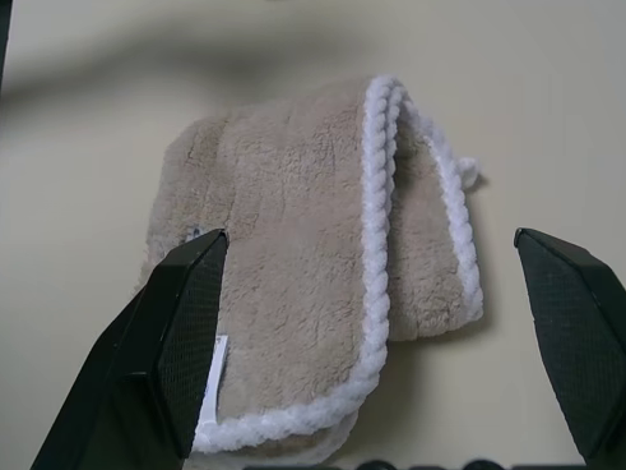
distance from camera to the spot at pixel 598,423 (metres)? The depth is 0.082 m.
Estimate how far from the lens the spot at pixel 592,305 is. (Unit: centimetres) About 8.7 cm.
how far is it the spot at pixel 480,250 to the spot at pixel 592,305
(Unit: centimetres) It comes to 17.0 cm.
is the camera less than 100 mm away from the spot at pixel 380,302 no
